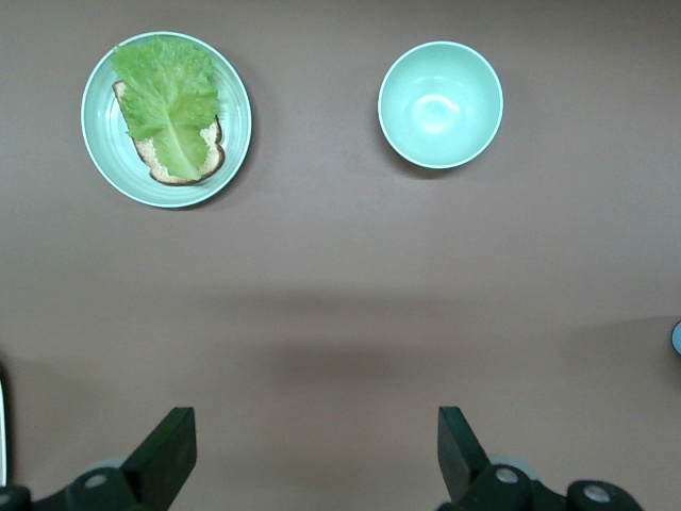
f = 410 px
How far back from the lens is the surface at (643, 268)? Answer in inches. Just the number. 20.1
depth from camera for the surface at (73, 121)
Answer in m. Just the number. 0.501
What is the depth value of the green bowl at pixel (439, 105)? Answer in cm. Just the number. 48.3
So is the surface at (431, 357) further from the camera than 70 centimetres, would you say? No.
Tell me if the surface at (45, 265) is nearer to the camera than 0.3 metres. No.
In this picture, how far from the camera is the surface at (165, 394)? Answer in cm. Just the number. 53.8
